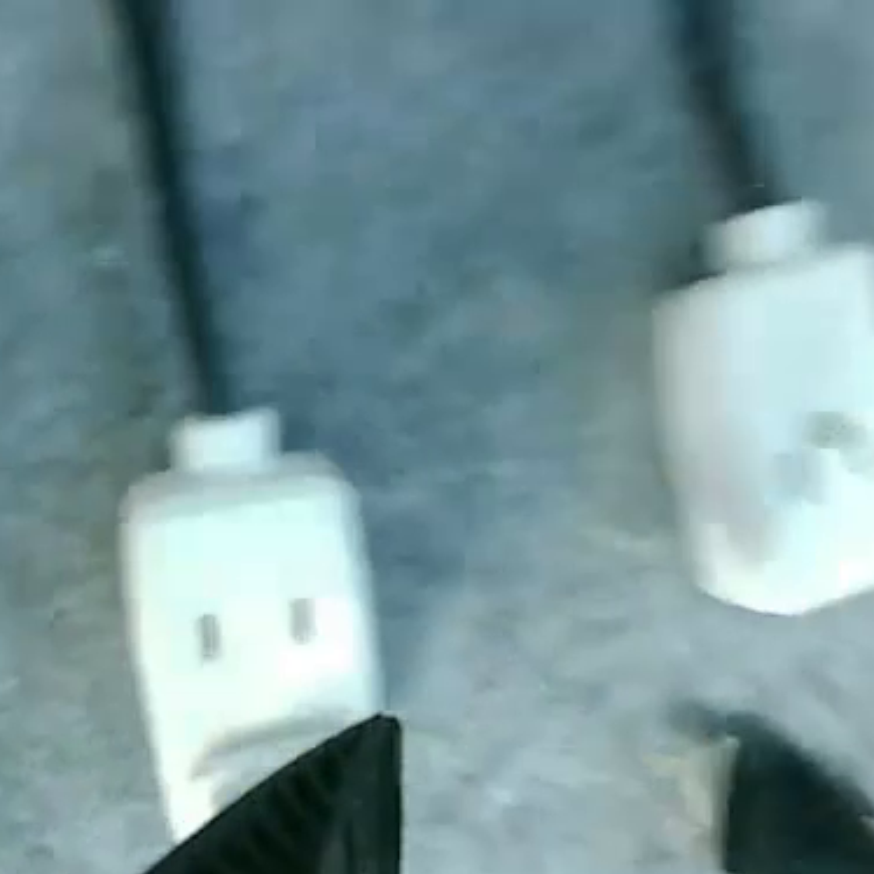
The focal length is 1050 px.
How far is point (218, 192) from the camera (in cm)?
13.6
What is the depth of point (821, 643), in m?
0.19
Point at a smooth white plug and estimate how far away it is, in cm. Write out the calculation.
Position in the image: (798, 438)
Edge pixels: (756, 210), (827, 603)
Apparent size = √((827 − 756)² + (603 − 210)²) = 399 px
Actual size ≈ 5.7 cm
Distance from the camera = focal length × actual size ÷ apparent size = 1050 × 5.7 ÷ 399 = 15.0 cm
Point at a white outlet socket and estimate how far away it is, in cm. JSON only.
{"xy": [251, 643], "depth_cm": 13.6}
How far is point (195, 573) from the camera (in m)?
0.13
